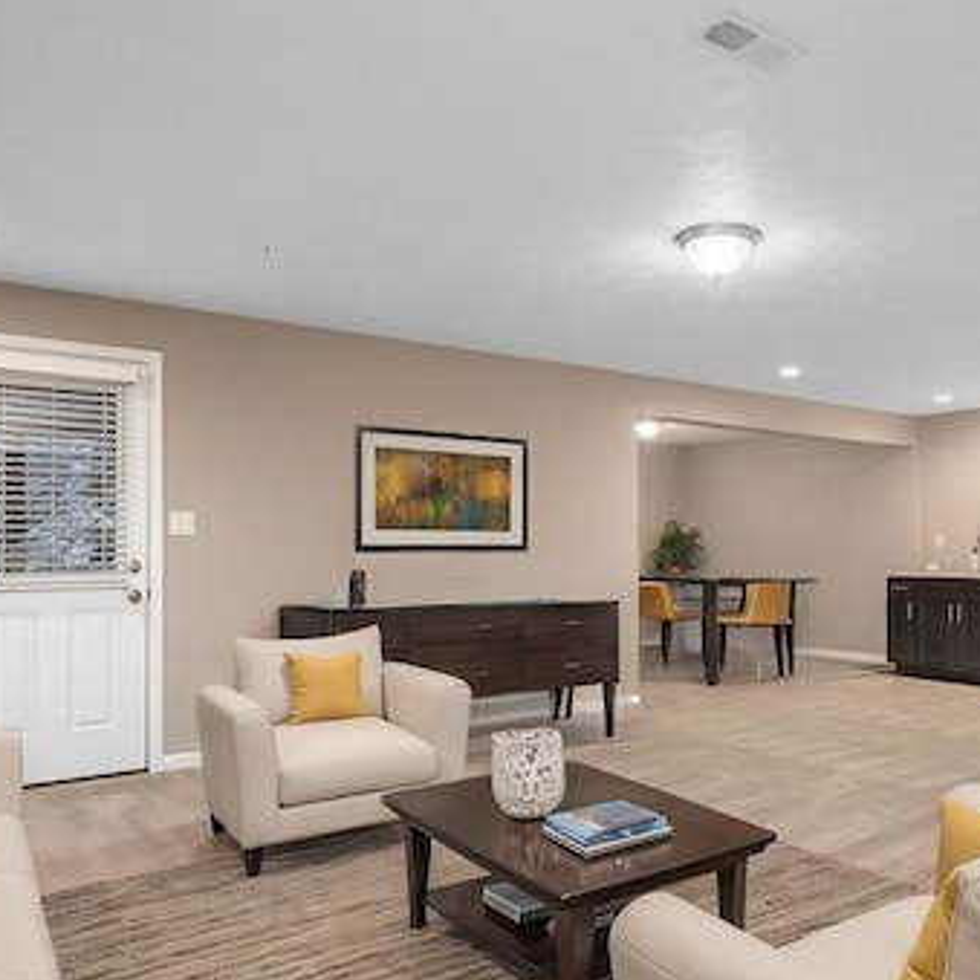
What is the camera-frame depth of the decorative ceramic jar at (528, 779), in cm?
261.3
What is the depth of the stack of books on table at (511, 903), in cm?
256.1
